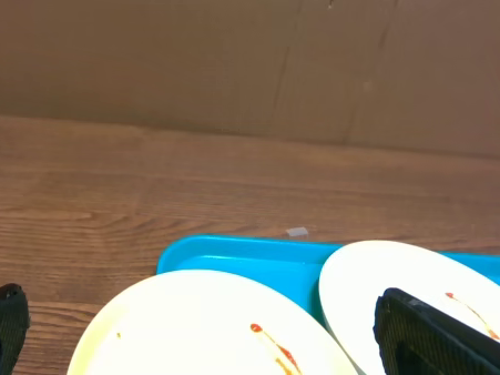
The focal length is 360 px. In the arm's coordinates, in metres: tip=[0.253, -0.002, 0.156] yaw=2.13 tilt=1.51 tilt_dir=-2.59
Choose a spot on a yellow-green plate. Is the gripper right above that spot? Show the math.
Yellow-green plate: pixel (177, 322)
Going straight down, the gripper lands: below the image
Gap right in the image: about 0.000 m
Gap up in the image: about 0.115 m
Image right, in the arm's axes = (cos(yaw), sin(yaw)) = (cos(2.13), sin(2.13)) = (-0.531, 0.848)
Image up, in the arm's axes = (-sin(yaw), cos(yaw)) = (-0.848, -0.531)
Move = gap right * image right + gap up * image up = 0.000 * (-0.531, 0.848) + 0.115 * (-0.848, -0.531) = (-0.098, -0.061) m
Goal = tip + move = (0.253, -0.002) + (-0.098, -0.061) = (0.155, -0.063) m
Length of the move = sqrt((-0.098)^2 + (-0.061)^2) = 0.115 m
Lined up (within 0.02 m)? 0.115 >= 0.02, so no
